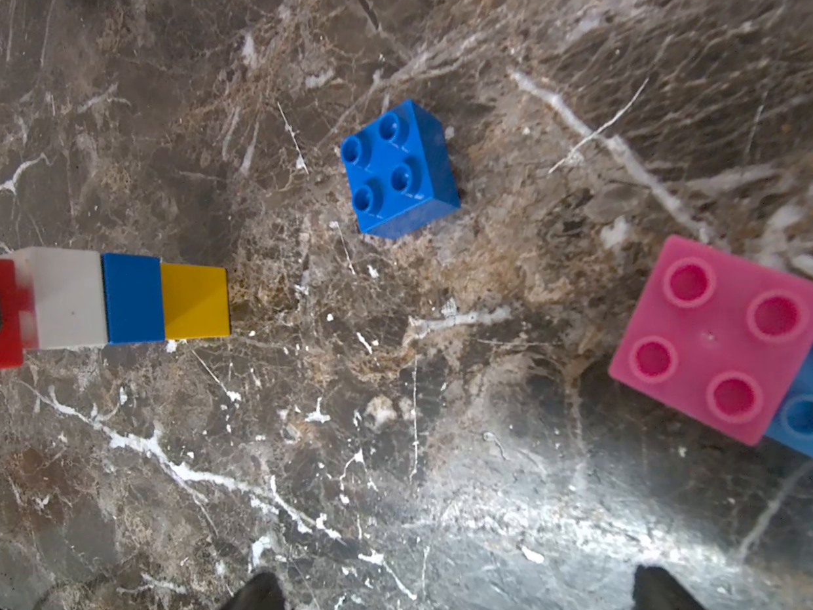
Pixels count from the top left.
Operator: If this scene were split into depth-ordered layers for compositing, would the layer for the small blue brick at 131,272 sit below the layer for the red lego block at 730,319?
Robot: yes
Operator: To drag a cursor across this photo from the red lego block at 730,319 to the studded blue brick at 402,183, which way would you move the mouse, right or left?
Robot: left
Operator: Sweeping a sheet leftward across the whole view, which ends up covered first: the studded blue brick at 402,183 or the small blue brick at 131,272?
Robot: the studded blue brick
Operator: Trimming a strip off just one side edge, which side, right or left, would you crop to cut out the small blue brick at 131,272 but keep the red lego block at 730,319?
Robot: left
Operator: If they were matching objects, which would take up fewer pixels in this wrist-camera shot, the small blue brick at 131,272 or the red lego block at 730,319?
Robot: the small blue brick
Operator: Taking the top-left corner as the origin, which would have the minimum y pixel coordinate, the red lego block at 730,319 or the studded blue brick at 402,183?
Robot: the studded blue brick
